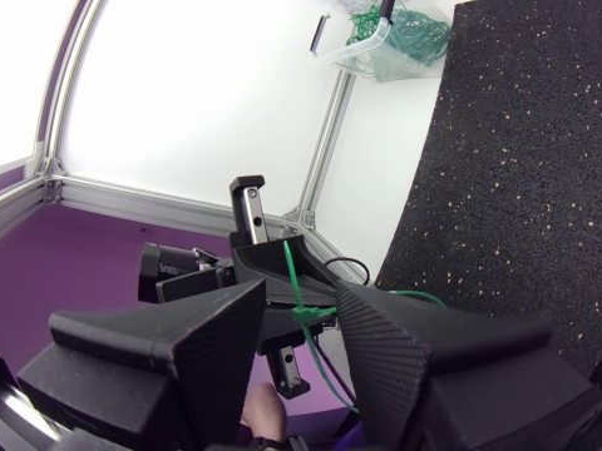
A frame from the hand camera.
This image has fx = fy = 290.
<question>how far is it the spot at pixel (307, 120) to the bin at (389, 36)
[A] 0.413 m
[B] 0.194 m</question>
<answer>A</answer>
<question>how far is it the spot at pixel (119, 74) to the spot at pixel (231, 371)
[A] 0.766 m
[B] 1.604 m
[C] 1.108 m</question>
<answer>A</answer>
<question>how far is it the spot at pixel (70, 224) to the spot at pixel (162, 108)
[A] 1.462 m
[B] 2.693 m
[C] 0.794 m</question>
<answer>B</answer>
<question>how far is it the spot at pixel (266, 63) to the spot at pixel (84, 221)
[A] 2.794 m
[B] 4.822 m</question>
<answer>A</answer>
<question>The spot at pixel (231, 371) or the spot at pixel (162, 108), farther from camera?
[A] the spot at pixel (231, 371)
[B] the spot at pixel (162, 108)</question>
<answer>B</answer>
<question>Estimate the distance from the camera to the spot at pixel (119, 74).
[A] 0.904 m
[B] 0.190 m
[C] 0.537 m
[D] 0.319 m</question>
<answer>C</answer>
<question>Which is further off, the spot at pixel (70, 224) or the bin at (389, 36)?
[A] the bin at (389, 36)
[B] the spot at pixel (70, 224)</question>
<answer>B</answer>
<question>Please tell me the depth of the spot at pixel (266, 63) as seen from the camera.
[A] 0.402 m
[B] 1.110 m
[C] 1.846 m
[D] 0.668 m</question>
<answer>D</answer>
